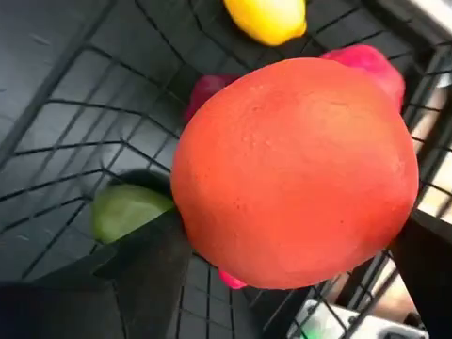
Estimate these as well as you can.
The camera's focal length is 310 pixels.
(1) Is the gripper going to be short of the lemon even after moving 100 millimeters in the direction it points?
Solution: Yep.
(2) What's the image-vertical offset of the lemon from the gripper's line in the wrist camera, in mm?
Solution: Up 80 millimeters.
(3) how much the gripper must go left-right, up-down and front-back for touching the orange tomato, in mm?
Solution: Left 4 millimeters; up 27 millimeters; back 23 millimeters.
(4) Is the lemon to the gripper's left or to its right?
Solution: Left.
